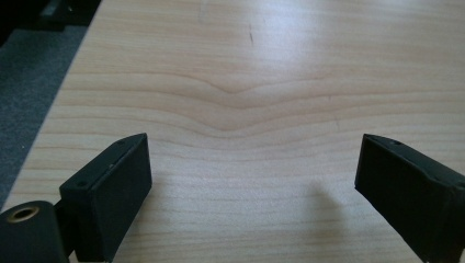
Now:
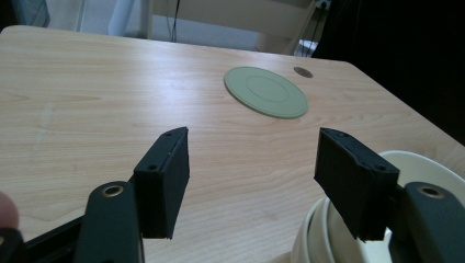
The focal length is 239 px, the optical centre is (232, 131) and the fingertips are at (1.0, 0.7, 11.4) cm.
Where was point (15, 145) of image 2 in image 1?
[183, 2]
